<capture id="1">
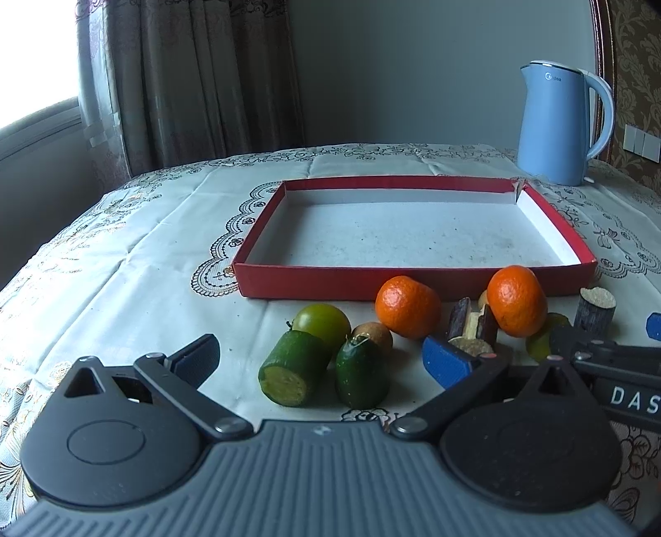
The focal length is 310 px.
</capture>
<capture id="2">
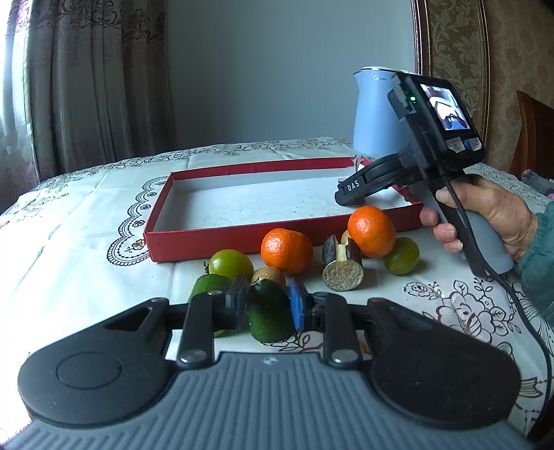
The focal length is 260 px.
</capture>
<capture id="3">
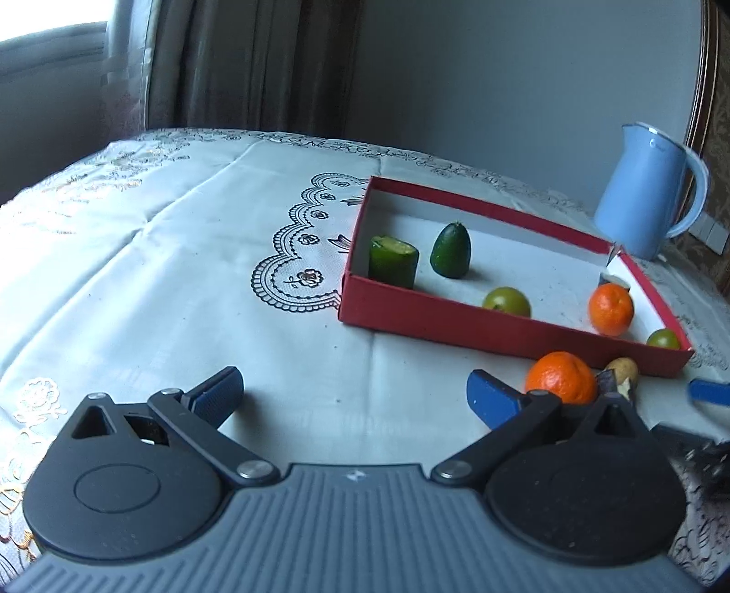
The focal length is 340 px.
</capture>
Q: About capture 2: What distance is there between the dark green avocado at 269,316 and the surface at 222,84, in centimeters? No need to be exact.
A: It's about 126 centimeters.
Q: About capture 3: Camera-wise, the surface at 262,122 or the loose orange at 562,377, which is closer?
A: It looks like the loose orange at 562,377 is nearer.
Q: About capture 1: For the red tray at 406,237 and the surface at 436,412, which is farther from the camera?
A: The red tray at 406,237 is more distant.
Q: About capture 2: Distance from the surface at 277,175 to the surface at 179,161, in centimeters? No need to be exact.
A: Approximately 26 centimeters.
